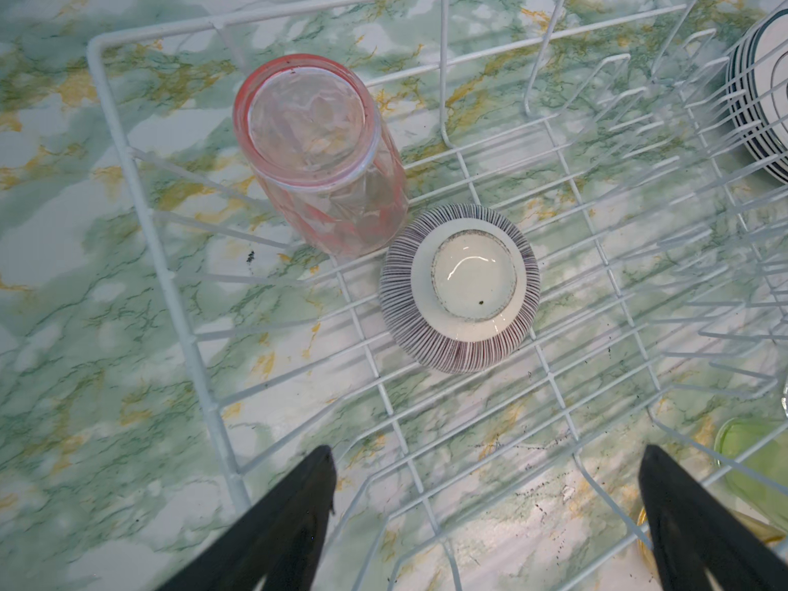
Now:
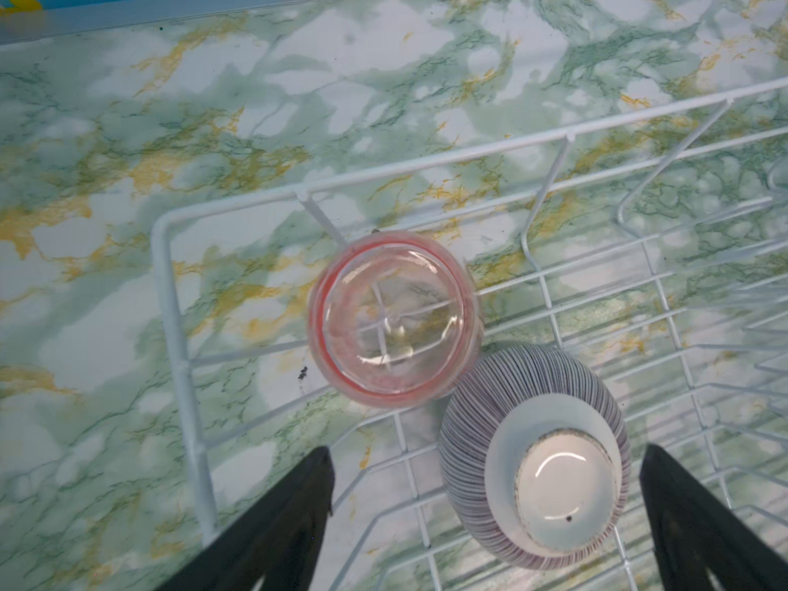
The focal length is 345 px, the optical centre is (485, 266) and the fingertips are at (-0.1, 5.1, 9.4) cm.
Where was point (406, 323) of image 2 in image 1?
[328, 144]
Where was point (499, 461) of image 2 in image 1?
[422, 269]
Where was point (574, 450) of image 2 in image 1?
[481, 252]
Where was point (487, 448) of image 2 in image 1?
[411, 263]
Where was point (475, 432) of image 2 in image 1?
[402, 256]
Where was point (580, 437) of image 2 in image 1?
[483, 236]
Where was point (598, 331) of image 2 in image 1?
[516, 206]
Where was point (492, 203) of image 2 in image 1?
[412, 102]
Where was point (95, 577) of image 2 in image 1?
[66, 447]
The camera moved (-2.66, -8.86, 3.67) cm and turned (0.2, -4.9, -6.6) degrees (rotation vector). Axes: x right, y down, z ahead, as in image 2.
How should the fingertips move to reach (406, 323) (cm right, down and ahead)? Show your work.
Same point in image 1: (328, 144)
Lens distortion: small
With the camera's turn undone = (328, 144) rotated by (-0.2, 4.9, 6.6) degrees = (377, 134)
Shift in y = 134 − 323 = -189 px
Pixels from centre = 134 − 266 = -132 px
Depth = (focal length × move down − pixels from centre × move ahead) ÷ shift = (345 × (-8.86) − (-132) × 3.67) ÷ (-189) = (-3056.7 − (-484.44)) ÷ (-189) = -2572.26 ÷ (-189) = 13.6 cm
Right of the camera ≈ -3.2 cm
Down from the camera ≈ 2.1 cm
Offset = (right, down, depth) − fingertips = (-3.2, 2.1, 13.6) − (-0.1, 5.1, 9.4) = (-3.1, -3.0, 4.2) cm
Between the fingers? no
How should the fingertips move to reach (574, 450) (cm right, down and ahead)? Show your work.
Same point in image 1: (481, 252)
Lens distortion: small
With the camera's turn undone = (481, 252) rotated by (-0.2, 4.9, 6.6) degrees = (512, 254)
Shift in y = 254 − 450 = -196 px
Pixels from centre = 254 − 266 = -12 px
Depth = (focal length × move down − pixels from centre × move ahead) ÷ shift = (345 × (-8.86) − (-12) × 3.67) ÷ (-196) = (-3056.7 − (-44.04)) ÷ (-196) = -3012.66 ÷ (-196) = 15.4 cm
Right of the camera ≈ 4.0 cm
Down from the camera ≈ 7.7 cm
Offset = (right, down, depth) − fingertips = (4.0, 7.7, 15.4) − (-0.1, 5.1, 9.4) = (4.1, 2.6, 6.0) cm
Between the fingers? no
